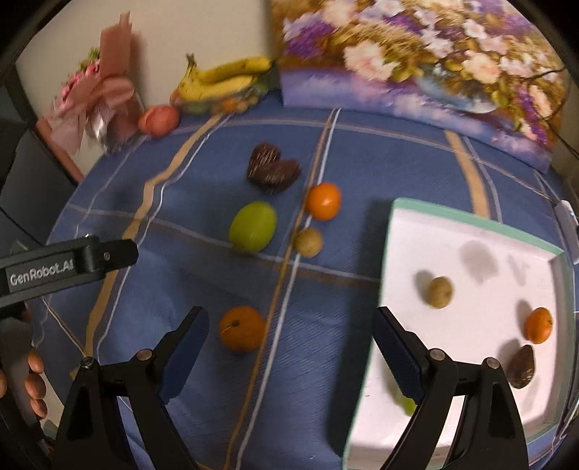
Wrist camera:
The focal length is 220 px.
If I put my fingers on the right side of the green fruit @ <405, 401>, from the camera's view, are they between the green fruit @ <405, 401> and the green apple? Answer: No
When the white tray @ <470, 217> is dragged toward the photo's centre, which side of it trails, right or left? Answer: Right
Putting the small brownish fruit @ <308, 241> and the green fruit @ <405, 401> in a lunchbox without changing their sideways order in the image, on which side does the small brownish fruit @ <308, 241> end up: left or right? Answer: Left
